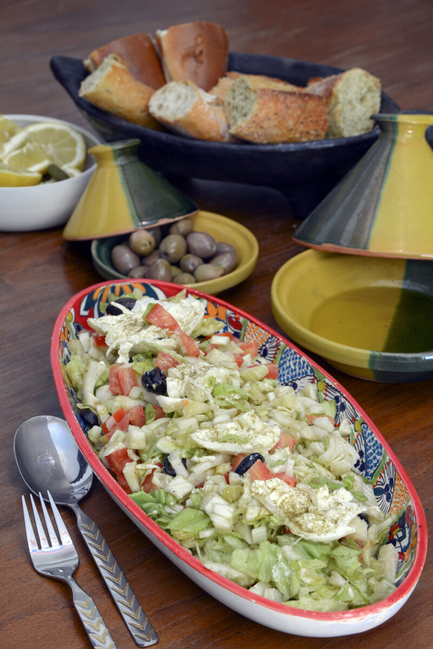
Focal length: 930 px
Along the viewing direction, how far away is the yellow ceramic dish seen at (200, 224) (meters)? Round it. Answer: Its depth is about 0.89 m.
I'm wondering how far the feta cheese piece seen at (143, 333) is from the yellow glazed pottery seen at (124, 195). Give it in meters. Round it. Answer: Best guess: 0.21 m.
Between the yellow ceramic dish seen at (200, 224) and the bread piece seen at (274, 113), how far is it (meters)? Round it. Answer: Roughly 0.12 m in a straight line.
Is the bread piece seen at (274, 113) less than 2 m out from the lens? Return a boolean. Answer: true
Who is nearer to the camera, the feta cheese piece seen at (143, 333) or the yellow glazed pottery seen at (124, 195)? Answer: The feta cheese piece is the nearer one.
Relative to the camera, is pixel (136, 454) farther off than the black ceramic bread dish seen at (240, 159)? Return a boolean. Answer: false
